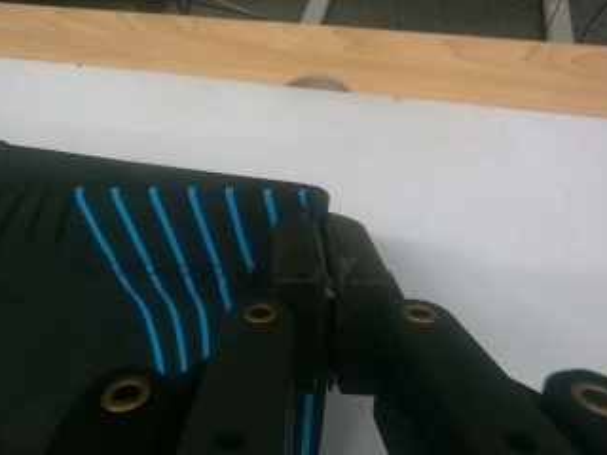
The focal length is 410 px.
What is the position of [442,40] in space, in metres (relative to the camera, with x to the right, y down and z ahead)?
(0.098, -0.132, 0.297)

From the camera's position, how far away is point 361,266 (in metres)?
0.084

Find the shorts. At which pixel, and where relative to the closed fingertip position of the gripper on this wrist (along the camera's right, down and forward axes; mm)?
(63, 264), offset (-107, 10, 62)

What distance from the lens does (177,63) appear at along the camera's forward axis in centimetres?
28.9

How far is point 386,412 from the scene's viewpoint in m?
0.075

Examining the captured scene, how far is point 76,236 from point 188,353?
0.077 metres

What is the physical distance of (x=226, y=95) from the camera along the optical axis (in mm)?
238

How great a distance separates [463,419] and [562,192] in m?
0.179

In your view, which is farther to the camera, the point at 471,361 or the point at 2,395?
the point at 2,395

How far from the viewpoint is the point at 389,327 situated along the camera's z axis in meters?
0.072

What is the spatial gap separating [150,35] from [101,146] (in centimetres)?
14.1

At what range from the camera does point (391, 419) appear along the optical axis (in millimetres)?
73

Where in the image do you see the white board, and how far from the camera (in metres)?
(488, 190), 0.198 metres

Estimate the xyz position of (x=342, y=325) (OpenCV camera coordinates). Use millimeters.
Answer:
(7, 19, 80)

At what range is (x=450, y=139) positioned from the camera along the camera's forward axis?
0.216 meters

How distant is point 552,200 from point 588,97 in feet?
0.366

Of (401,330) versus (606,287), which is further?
(606,287)

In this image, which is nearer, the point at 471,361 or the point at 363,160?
the point at 471,361

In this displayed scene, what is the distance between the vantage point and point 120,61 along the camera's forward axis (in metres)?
0.292
